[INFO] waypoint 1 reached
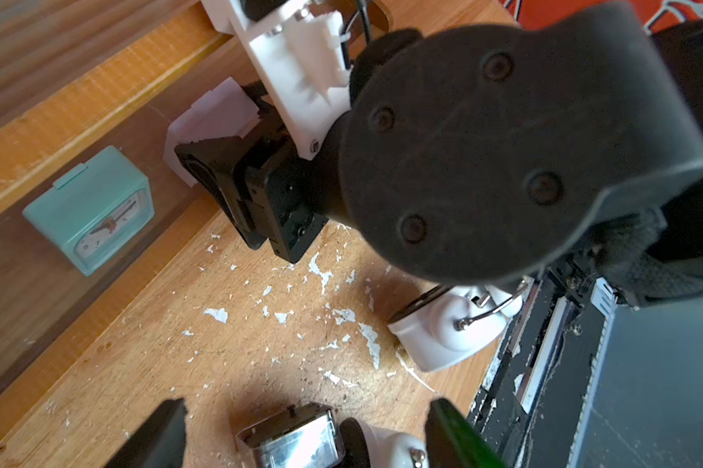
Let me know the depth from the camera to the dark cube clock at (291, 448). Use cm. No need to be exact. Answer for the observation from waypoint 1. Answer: Its depth is about 22 cm.
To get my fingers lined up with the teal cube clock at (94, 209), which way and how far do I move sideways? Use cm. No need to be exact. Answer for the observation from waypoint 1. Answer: 12 cm to the left.
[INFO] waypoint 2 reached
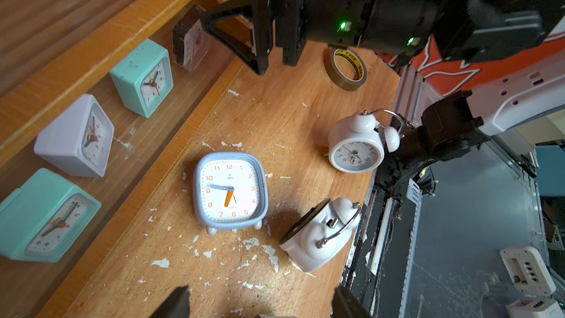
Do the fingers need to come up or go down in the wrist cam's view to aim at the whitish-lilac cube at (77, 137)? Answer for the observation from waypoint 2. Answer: Move the hand up.
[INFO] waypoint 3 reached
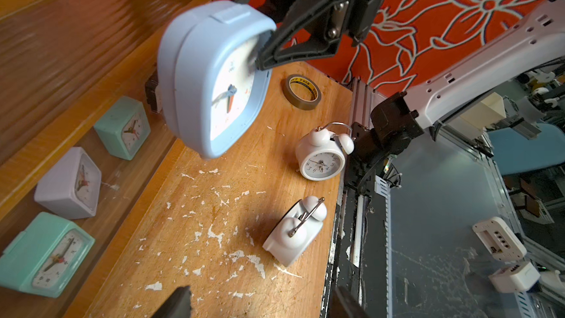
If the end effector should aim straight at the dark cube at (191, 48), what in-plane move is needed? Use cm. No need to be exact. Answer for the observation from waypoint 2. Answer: Move 9 cm to the left and 10 cm up.
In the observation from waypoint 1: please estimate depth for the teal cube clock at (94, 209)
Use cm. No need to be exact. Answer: 20 cm from the camera.
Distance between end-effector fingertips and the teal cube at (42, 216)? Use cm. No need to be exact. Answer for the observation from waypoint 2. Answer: Around 17 cm to the teal cube at (42, 216).
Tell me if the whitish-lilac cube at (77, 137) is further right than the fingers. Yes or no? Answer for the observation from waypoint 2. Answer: No.
